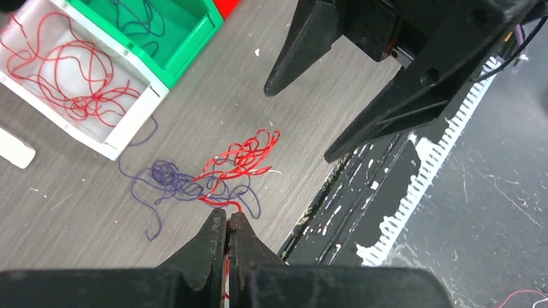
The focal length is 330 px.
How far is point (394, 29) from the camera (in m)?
0.204
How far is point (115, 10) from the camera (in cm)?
45.3
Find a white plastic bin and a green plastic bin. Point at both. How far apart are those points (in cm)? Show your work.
White plastic bin: pixel (66, 67), depth: about 44.5 cm
Green plastic bin: pixel (164, 25), depth: about 45.9 cm
Offset across the image: about 14.7 cm
Depth offset = 45.9 - 44.5 = 1.4 cm
Total distance = sqrt(offset across the image^2 + depth offset^2) = sqrt(14.7^2 + 1.4^2) = 14.8 cm
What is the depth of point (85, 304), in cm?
3.2
